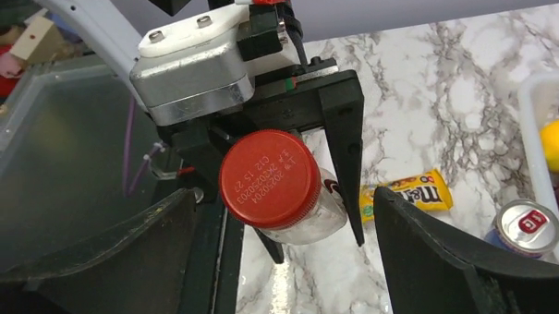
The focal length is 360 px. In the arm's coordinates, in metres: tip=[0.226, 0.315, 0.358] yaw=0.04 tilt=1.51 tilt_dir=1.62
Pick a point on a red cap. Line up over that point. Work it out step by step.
Red cap: pixel (270, 174)
Spot straight below the gripper: (283, 196)
Gap right in the picture ≈ -0.003 m
Gap up in the picture ≈ 0.002 m
Picture right, in the arm's axes = (cos(yaw), sin(yaw)) = (cos(0.04), sin(0.04)) = (0.999, 0.040)
Picture up, in the arm's axes = (-sin(yaw), cos(yaw)) = (-0.040, 0.999)
Move = gap right × picture right + gap up × picture up = -0.003 × (0.999, 0.040) + 0.002 × (-0.040, 0.999) = (-0.003, 0.002) m
Goal = tip + move = (0.226, 0.315) + (-0.003, 0.002) = (0.223, 0.317) m
Length of the move = √((-0.003)² + 0.002²) = 0.004 m
Lined up already (within 0.02 m)? 0.004 < 0.02, so yes
